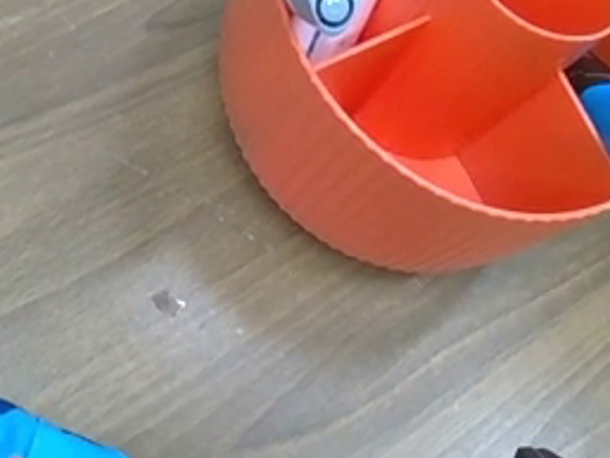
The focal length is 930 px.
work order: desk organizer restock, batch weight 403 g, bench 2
Operator: Check if the point at (x=238, y=148) is closer to camera than the bowl located at (x=326, y=176). True or false?
Robot: False.
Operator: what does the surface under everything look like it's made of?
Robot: wood
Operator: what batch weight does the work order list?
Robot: the batch weight is 403 g.
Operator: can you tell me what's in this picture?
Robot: a round orange container with dividers and a few things in it sits on a wood-grain surface, with bits of something blue and something black at the bottom edge.
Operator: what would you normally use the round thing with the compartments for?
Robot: holding pens and small items
